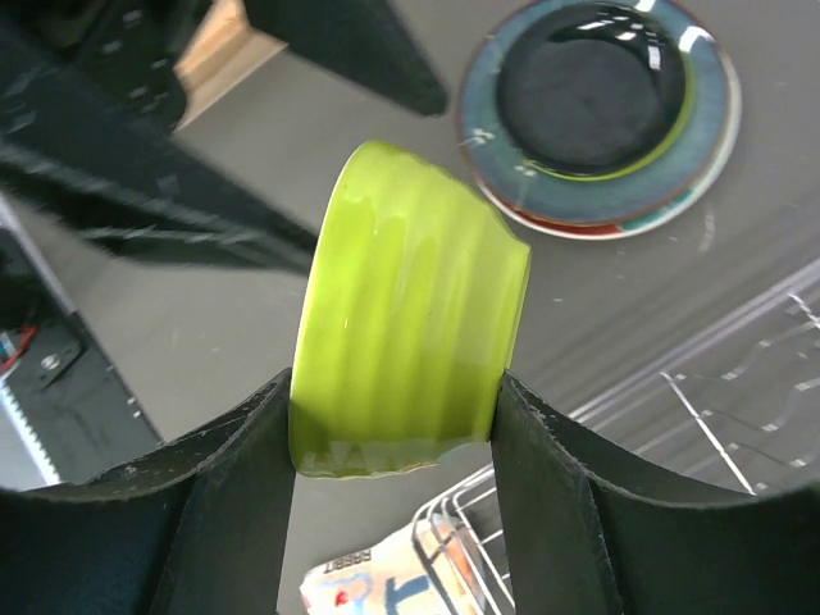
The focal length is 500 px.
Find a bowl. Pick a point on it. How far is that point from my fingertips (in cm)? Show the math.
Where the fingertips would meet: at (397, 380), depth ≈ 14.9 cm
Bowl: at (410, 338), depth ≈ 12.0 cm
Ahead = object depth - fingertip depth = 12.0 - 14.9 = -2.9 cm
Right of the fingertips ≈ 0.4 cm
Down from the fingertips ≈ -1.4 cm
Straight-line distance = sqrt(ahead^2 + right^2 + down^2) = sqrt((-2.9)^2 + 0.4^2 + (-1.4)^2) = 3.2 cm
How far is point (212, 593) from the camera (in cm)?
7.3
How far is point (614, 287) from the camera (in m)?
0.419
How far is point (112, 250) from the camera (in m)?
0.147
